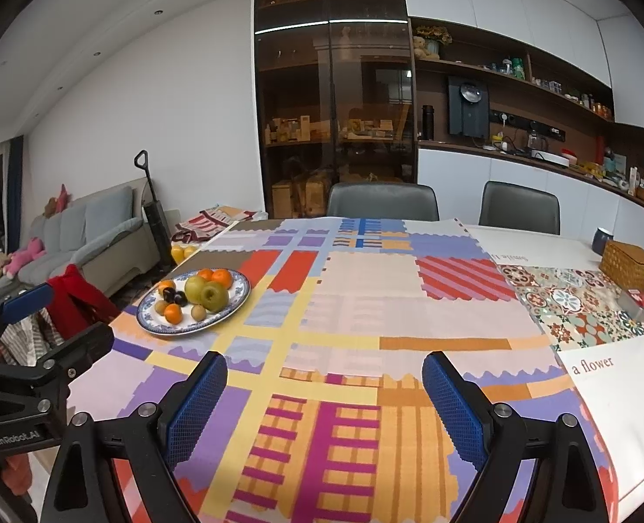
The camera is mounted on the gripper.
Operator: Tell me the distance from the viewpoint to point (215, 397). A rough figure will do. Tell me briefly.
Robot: 4 inches, roughly.
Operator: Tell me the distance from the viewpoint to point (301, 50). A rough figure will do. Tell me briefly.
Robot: 45 inches, roughly.
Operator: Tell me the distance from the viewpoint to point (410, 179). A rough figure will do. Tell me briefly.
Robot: 55 inches, roughly.
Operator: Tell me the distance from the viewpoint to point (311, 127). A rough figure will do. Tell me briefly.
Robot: 55 inches, roughly.
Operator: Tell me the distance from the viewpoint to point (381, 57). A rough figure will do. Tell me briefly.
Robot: 43 inches, roughly.
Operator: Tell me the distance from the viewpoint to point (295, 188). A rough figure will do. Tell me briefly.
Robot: 62 inches, roughly.
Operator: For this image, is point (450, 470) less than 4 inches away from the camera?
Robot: Nope.
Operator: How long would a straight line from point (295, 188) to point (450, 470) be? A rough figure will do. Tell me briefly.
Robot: Looks like 62 inches.
